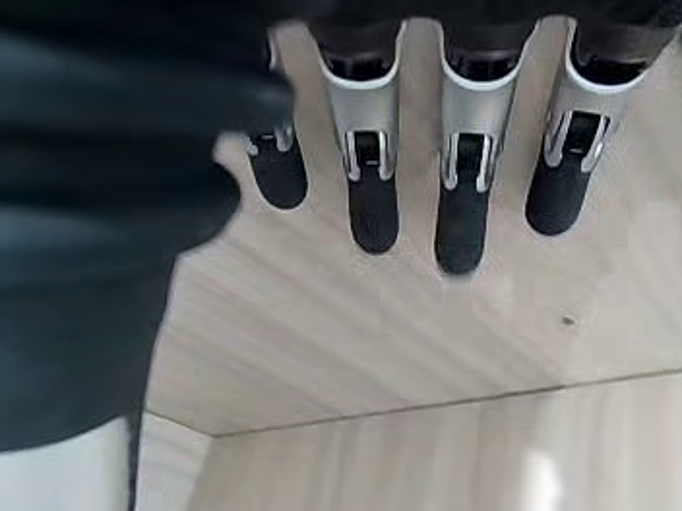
(1) Can you tell how far the surface at <657, 12> is from the camera?
Solution: The depth is 8.5 centimetres.
(2) Okay, the surface at <425, 374> versus the surface at <177, 382>: which one's closer to the camera?
Solution: The surface at <425, 374> is closer.
(3) The surface at <510, 161> to the surface at <196, 471>, how far?
Solution: That's roughly 34.7 centimetres.
(4) Less than 64 centimetres from the camera: is that where the surface at <248, 469> is? Answer yes or no.
Solution: Yes
